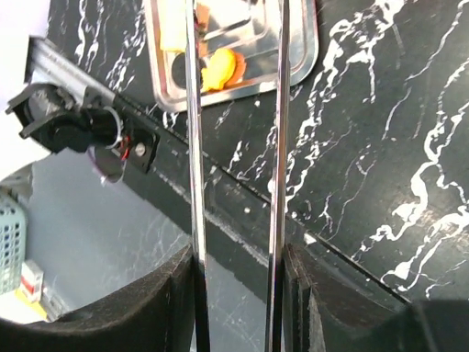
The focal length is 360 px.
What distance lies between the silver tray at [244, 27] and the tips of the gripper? About 36.9 cm straight-line.
